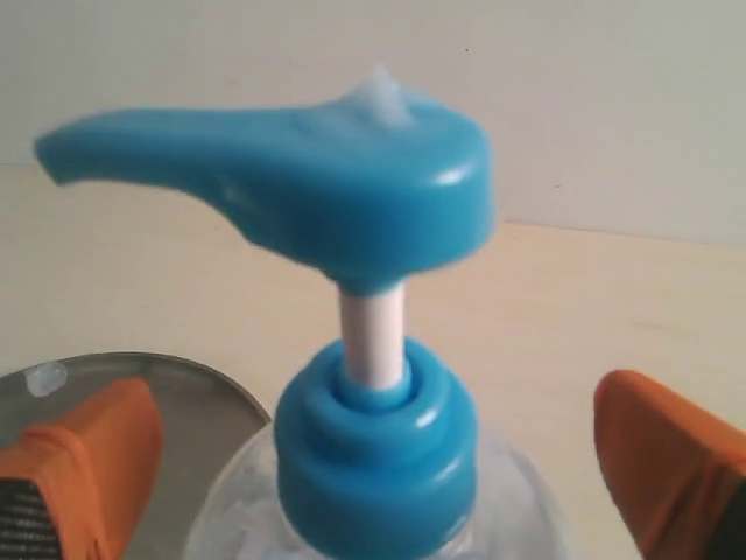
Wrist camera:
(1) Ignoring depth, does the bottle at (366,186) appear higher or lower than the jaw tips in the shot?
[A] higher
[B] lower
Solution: [A] higher
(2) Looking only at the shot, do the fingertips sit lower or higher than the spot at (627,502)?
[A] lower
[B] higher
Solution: [B] higher
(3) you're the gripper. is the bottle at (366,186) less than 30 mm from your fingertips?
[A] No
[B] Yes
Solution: [A] No
